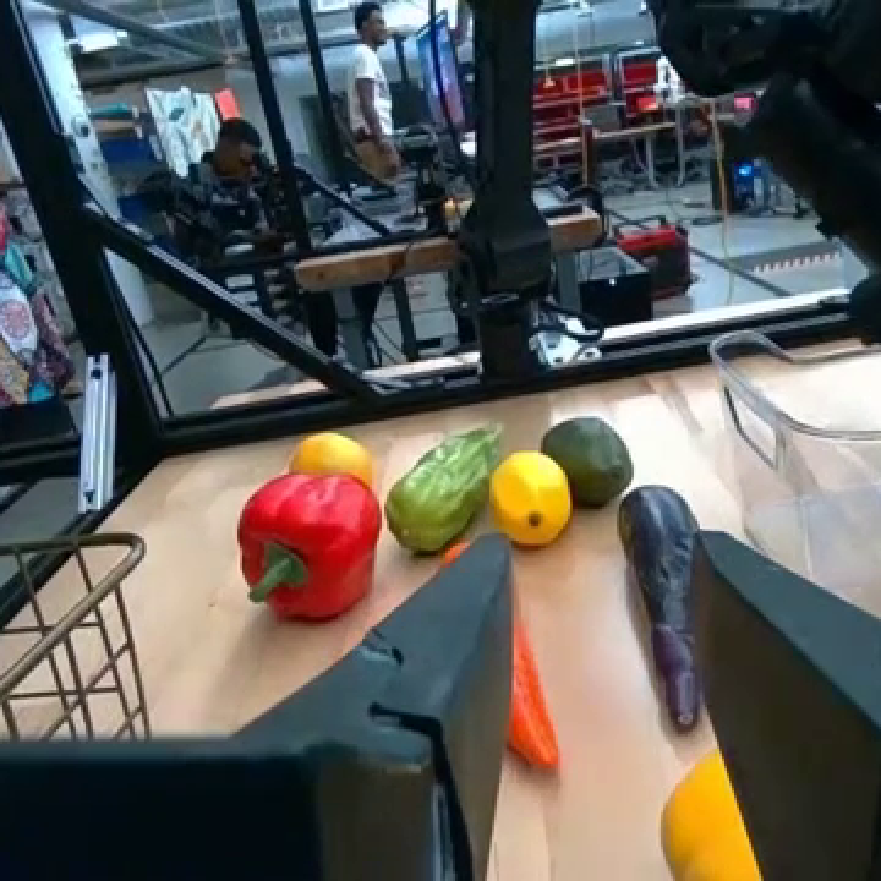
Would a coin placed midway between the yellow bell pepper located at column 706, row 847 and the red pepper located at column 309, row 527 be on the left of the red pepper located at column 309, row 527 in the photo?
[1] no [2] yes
[1] no

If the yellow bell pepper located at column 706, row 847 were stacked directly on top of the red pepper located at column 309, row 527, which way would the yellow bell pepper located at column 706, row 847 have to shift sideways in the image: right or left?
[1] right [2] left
[2] left

